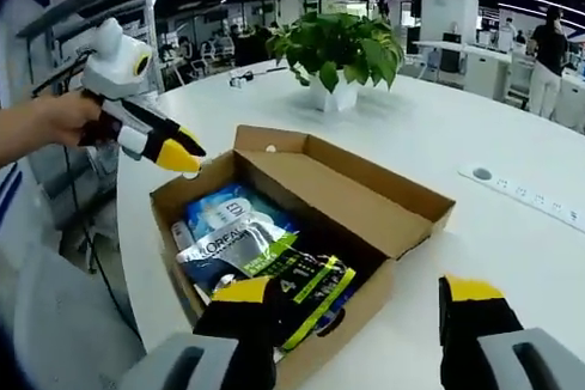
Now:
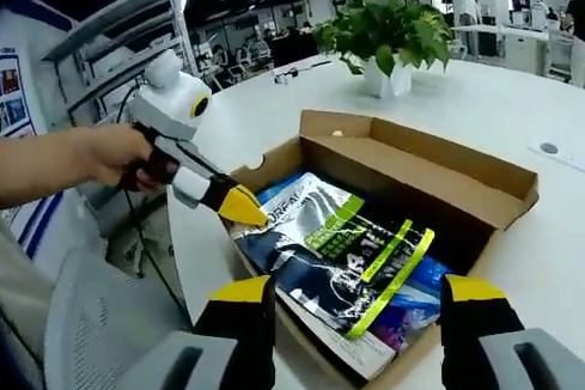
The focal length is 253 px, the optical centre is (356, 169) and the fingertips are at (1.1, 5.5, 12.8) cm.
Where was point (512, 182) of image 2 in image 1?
[428, 208]
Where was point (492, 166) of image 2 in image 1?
[412, 192]
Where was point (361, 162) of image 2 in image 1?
[282, 182]
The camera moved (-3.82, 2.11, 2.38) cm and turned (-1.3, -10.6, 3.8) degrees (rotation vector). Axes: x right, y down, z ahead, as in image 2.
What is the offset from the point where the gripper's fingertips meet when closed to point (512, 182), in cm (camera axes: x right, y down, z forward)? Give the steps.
In image 1: (428, 208)
Lens distortion: too large to triangulate
Depth by eye ~ 28.5 cm
Right of the camera ~ 20.4 cm
Down from the camera ~ 1.7 cm
Offset = (right, down, depth) - fingertips = (20.4, 1.7, 28.5) - (1.1, 5.5, 12.8) = (19.3, -3.8, 15.7) cm
Between the fingers? no
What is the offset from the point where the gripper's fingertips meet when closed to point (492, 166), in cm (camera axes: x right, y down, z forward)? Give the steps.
In image 1: (412, 192)
Lens distortion: too large to triangulate
Depth by eye ~ 30.6 cm
Right of the camera ~ 18.3 cm
Down from the camera ~ -0.3 cm
Offset = (right, down, depth) - fingertips = (18.3, -0.3, 30.6) - (1.1, 5.5, 12.8) = (17.2, -5.8, 17.8) cm
Between the fingers? no
